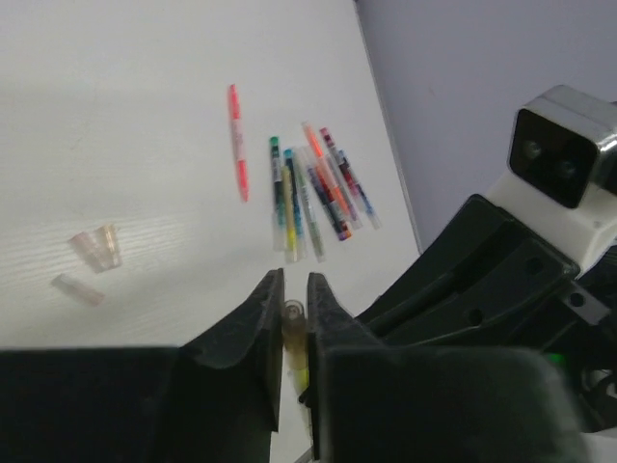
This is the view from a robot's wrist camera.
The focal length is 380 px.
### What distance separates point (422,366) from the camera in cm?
3.3

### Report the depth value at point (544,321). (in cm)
16.4

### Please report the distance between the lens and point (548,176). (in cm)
17.0

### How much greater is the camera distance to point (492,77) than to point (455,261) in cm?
47.3

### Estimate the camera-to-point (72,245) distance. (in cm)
27.6

